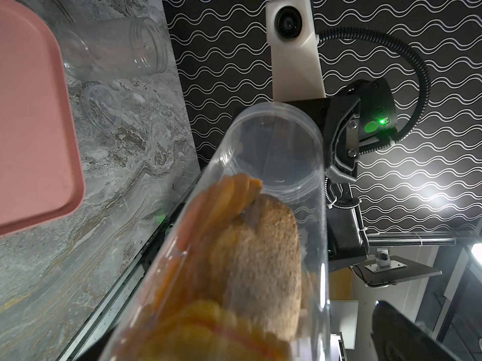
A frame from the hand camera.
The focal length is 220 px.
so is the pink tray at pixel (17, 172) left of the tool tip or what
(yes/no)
Yes
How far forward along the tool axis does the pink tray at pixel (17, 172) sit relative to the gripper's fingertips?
15.6 cm
